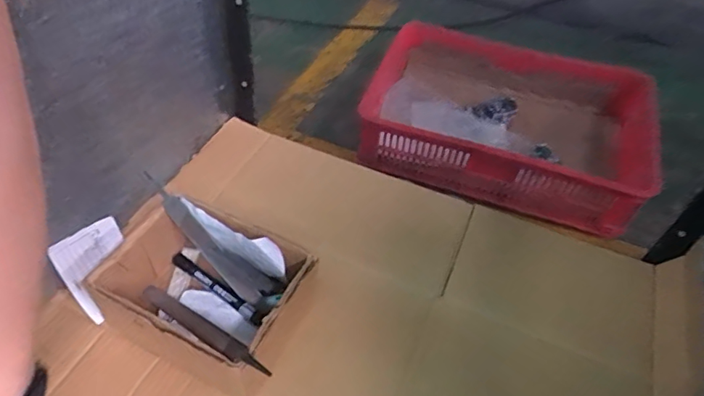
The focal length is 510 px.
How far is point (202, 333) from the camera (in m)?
0.525
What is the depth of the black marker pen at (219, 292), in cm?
59.7
